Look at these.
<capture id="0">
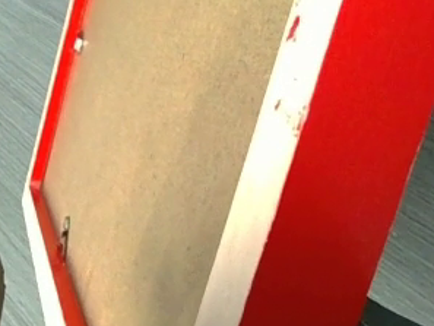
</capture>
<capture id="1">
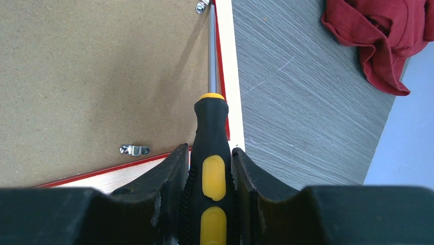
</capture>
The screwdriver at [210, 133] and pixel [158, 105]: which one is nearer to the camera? The screwdriver at [210, 133]
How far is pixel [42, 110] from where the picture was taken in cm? 14.8 centimeters
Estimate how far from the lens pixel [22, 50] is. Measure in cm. 13.8 centimeters
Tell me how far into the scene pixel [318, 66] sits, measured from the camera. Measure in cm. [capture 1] 27.0 centimeters
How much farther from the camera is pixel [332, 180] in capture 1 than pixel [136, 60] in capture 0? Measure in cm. 7.8 centimeters
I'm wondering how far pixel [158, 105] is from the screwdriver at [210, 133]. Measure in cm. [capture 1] 7.4 centimeters
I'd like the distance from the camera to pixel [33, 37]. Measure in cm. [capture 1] 13.9 centimeters
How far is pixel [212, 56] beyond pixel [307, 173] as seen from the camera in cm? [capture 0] 7.3 centimeters
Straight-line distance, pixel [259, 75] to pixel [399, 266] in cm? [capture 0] 16.2 centimeters
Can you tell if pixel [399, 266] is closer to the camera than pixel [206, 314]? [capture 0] No
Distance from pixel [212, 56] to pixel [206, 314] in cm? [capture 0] 8.2 centimeters
